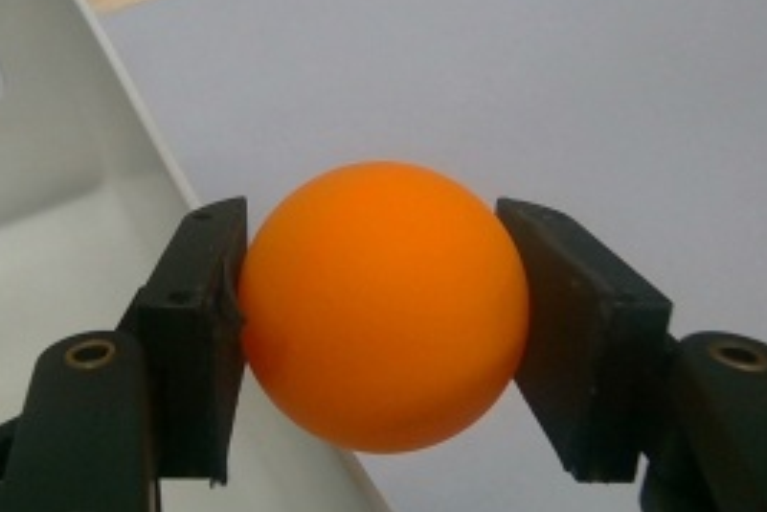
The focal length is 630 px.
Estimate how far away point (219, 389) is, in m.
0.080
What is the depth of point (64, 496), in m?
0.053
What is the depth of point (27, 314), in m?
0.234
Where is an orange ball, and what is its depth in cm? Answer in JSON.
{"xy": [380, 277], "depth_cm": 8.2}
